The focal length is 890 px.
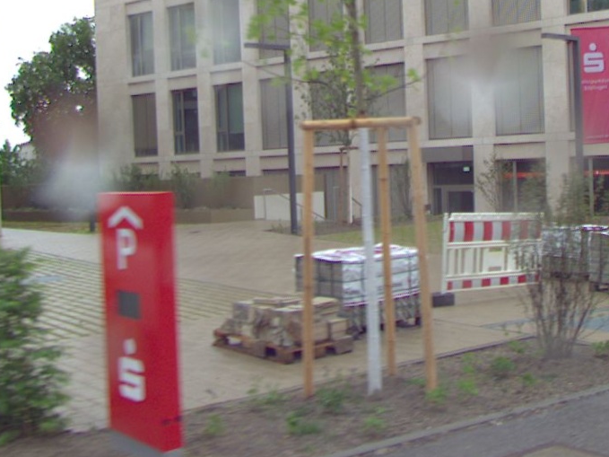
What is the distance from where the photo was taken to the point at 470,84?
32149 millimetres

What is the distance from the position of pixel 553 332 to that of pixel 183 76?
34.9 metres

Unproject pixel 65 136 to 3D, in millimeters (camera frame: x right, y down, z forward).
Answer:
(-19603, -7321, 72761)

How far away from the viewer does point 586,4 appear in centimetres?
2925

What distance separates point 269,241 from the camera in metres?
19.7

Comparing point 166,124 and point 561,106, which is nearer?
point 561,106

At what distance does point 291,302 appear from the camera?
8.25 metres

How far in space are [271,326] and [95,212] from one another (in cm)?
2217

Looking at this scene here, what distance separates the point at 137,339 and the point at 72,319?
5.78 feet

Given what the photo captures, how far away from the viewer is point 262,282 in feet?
44.3

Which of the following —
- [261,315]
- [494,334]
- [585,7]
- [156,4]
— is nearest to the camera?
[261,315]

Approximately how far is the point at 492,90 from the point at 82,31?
178 ft

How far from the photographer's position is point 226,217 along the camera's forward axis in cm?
2638

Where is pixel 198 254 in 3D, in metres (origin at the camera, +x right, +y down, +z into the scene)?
(-2.11, 0.49, 17.80)

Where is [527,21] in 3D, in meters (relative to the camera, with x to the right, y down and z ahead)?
(7.68, -6.84, 30.33)

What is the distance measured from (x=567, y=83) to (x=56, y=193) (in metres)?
18.5

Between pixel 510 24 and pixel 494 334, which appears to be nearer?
pixel 494 334

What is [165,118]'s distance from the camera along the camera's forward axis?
41549 mm

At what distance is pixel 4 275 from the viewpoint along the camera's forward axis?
18.8 ft

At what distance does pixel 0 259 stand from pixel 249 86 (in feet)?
109

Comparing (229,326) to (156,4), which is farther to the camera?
(156,4)

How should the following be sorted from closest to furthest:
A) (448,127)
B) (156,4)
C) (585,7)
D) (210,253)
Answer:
(210,253) < (585,7) < (448,127) < (156,4)

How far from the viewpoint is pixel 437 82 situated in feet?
108
